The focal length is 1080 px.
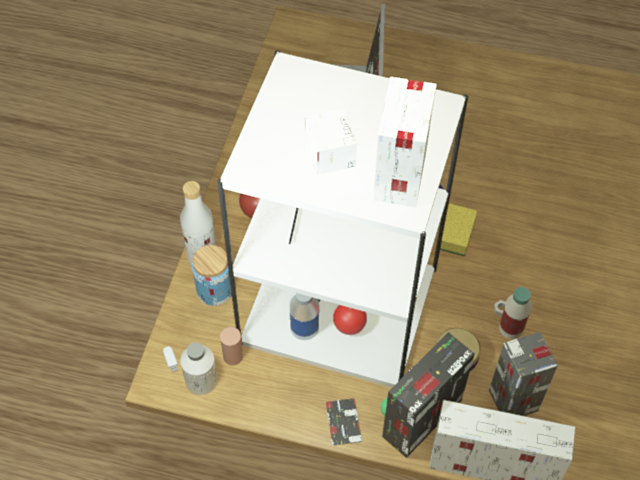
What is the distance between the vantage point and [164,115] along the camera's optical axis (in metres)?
3.341

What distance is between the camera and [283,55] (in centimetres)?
174.0

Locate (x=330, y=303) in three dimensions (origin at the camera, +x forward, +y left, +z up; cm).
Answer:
(207.6, -2.0, -12.2)

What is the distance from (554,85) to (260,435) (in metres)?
1.036

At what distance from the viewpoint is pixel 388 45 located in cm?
246.0

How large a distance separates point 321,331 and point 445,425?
0.355 metres

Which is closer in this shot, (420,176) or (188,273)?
(420,176)

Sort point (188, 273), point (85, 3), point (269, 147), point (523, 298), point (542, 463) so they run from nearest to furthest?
point (269, 147), point (542, 463), point (523, 298), point (188, 273), point (85, 3)

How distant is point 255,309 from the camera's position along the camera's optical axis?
6.786 ft

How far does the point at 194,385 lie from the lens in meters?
1.955

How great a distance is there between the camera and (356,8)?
3.593 metres

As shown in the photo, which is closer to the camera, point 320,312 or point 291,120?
point 291,120

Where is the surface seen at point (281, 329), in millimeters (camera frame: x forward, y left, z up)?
(2045, 73, -169)

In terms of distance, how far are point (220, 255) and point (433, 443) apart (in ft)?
1.700

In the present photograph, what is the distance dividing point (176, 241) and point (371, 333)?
1.178 meters

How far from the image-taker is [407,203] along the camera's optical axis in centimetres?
157.4

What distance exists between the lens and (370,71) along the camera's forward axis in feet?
7.558
